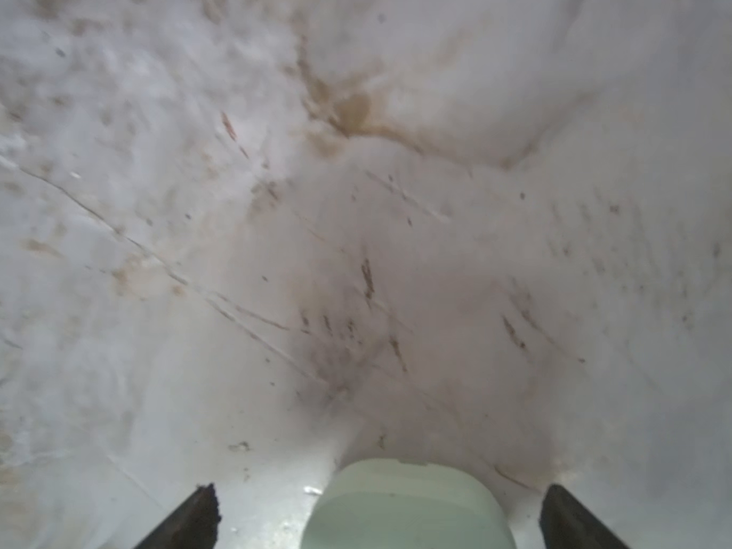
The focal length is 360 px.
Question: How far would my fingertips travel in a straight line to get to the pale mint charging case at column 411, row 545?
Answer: About 0.013 metres.

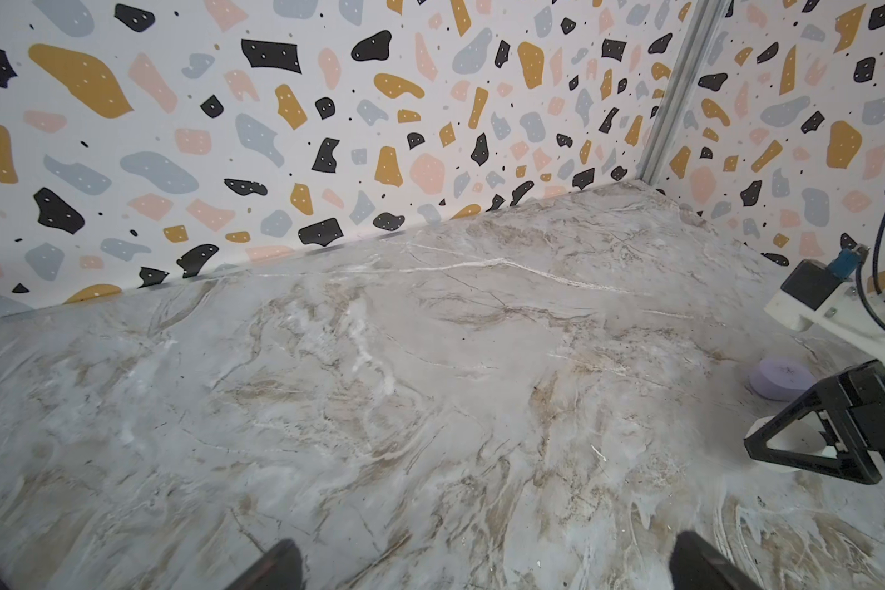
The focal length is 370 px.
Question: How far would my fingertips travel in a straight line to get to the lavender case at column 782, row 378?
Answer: About 0.442 metres.

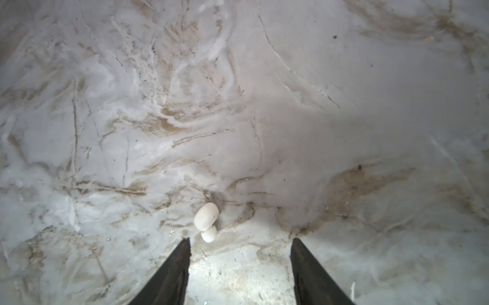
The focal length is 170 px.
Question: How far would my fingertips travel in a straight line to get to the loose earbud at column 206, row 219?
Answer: About 0.051 metres.

